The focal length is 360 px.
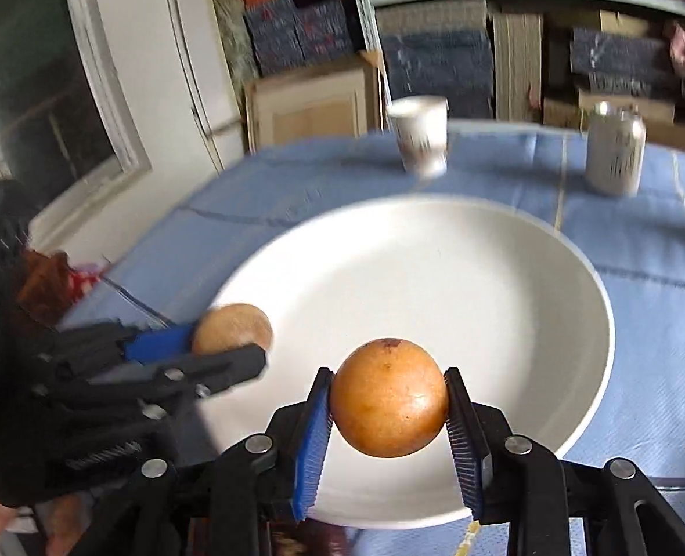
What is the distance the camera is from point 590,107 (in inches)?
33.12

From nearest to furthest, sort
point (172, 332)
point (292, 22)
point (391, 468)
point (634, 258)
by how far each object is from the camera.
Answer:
point (391, 468) < point (172, 332) < point (634, 258) < point (292, 22)

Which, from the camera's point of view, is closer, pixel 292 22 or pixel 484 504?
pixel 484 504

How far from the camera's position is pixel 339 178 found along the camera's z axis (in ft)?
1.518

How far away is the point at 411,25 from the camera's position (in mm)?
1010

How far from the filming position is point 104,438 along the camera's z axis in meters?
0.084

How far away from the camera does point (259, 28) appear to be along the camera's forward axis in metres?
1.308

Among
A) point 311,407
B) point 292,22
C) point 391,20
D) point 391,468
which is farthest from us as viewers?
point 292,22

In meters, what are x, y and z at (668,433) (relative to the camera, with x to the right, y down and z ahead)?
(0.174, 0.086, 0.119)

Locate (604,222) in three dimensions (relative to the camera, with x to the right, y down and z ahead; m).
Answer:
(0.240, -0.055, 0.264)

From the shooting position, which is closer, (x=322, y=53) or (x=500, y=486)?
(x=500, y=486)

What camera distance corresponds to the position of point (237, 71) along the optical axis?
4.546ft

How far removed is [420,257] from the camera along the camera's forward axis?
280 millimetres

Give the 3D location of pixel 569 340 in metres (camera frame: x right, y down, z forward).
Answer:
(0.127, 0.035, 0.171)

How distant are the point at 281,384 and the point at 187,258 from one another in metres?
0.249

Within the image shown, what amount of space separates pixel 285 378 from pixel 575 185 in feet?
1.147

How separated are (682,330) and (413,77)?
4.077ft

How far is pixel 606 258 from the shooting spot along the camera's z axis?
232 millimetres

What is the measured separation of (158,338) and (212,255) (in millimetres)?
229

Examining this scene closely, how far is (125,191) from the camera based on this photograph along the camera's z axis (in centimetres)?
113.6

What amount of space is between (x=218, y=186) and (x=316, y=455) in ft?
1.787

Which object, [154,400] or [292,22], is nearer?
[154,400]

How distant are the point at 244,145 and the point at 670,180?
1615mm
